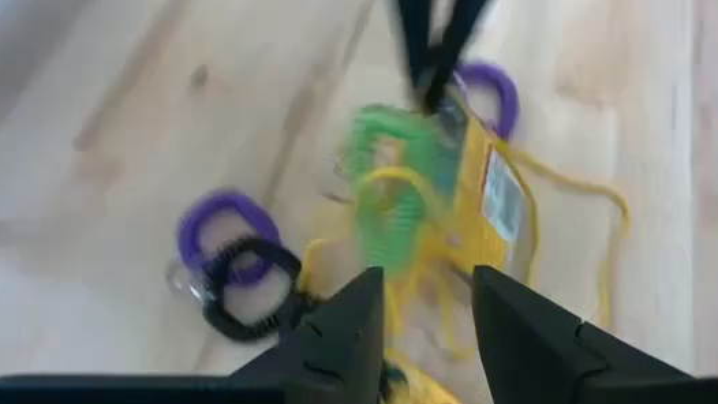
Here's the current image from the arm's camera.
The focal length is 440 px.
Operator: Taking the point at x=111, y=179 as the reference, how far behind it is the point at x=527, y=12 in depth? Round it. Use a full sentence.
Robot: Taking the point at x=111, y=179 as the reference, the point at x=527, y=12 is farther away by 5 centimetres.
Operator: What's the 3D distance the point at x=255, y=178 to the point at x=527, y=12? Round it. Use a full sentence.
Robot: The 3D distance between the point at x=255, y=178 and the point at x=527, y=12 comes to 22 centimetres.
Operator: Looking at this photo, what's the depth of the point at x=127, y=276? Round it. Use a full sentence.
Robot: The distance from the camera to the point at x=127, y=276 is 23 centimetres.
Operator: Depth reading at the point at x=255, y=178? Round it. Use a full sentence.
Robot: The distance from the camera to the point at x=255, y=178 is 25 centimetres.
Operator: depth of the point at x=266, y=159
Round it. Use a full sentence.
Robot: In camera coordinates, the point at x=266, y=159 has a depth of 26 centimetres.
